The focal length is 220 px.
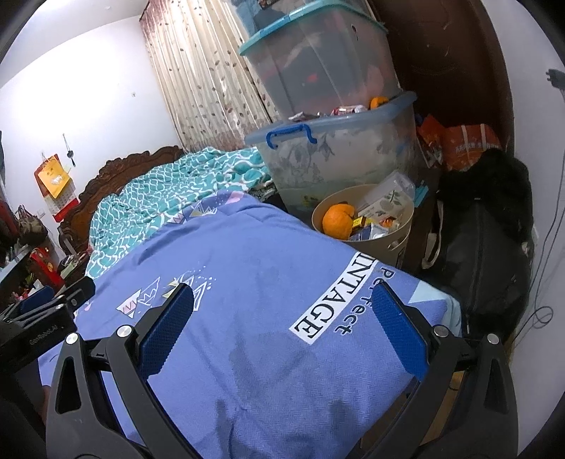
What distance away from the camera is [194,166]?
170.9cm

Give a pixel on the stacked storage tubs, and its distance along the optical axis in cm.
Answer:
(338, 151), 48.8 cm

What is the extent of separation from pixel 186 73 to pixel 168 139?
91.6 cm

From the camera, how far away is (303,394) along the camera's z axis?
0.158 meters

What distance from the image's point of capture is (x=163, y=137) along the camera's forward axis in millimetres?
2181

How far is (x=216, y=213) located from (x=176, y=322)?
576 mm

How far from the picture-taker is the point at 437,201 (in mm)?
662

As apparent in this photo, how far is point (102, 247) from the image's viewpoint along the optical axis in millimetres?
976

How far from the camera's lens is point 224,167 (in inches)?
50.05

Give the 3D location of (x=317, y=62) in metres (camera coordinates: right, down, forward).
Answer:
(0.088, -0.413, 0.425)

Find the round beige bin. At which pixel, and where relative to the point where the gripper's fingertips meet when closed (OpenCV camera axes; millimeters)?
[392,243], offset (194, -8, 221)

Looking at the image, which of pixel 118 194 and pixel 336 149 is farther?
pixel 118 194

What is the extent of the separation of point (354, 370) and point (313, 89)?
0.599 meters

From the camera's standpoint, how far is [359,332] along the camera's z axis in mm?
195

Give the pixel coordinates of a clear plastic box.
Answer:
(386, 196)

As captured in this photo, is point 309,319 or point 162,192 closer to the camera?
point 309,319

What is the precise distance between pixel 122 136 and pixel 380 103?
2577mm

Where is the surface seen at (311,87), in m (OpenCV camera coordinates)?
(0.078, -0.372, 0.491)

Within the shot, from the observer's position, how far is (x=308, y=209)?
27.41 inches

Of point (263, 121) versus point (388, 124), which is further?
point (263, 121)
